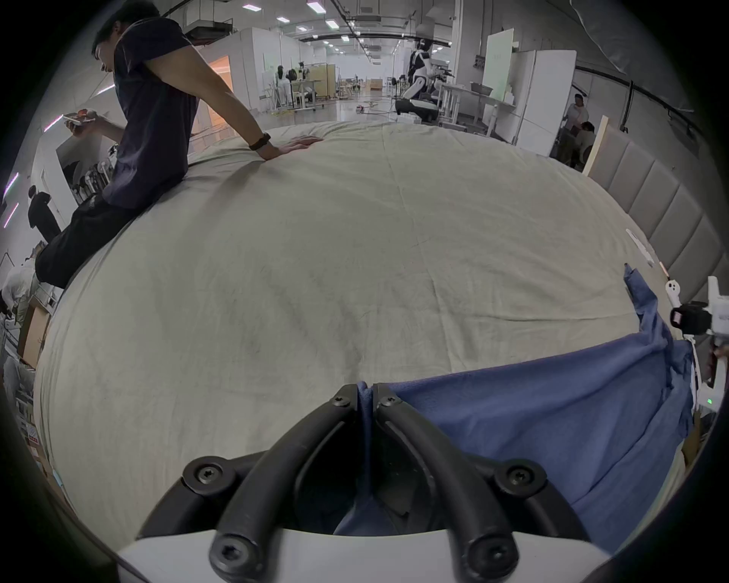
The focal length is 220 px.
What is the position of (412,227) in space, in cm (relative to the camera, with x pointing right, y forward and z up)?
(5.2, 22.2, 6.9)

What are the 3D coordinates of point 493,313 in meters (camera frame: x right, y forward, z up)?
(0.107, 0.160, -0.018)

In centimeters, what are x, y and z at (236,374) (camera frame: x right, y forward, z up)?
(-9.0, 12.9, -5.7)

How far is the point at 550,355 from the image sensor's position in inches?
5.30

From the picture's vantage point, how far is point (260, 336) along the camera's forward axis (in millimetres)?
147

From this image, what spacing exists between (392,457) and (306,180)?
0.342m

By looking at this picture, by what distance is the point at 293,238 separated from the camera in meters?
0.211

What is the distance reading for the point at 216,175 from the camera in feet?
1.163

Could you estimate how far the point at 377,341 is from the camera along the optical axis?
147 millimetres

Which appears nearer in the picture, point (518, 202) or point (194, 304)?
point (194, 304)

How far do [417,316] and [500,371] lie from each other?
0.073m

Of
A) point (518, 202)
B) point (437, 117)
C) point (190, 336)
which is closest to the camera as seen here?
point (190, 336)

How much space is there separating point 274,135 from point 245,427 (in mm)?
754

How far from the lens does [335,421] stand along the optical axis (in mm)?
75

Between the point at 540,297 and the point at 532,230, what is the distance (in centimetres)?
12.9

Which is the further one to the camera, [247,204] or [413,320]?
[247,204]

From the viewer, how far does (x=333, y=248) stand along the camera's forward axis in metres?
0.201

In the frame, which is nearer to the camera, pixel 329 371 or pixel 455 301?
pixel 329 371

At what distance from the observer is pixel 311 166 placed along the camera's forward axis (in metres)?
0.330

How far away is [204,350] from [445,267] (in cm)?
21.9

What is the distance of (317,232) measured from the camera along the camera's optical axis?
0.216 metres

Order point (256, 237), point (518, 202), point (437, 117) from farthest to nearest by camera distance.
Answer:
1. point (437, 117)
2. point (518, 202)
3. point (256, 237)

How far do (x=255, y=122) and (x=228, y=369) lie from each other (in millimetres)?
519
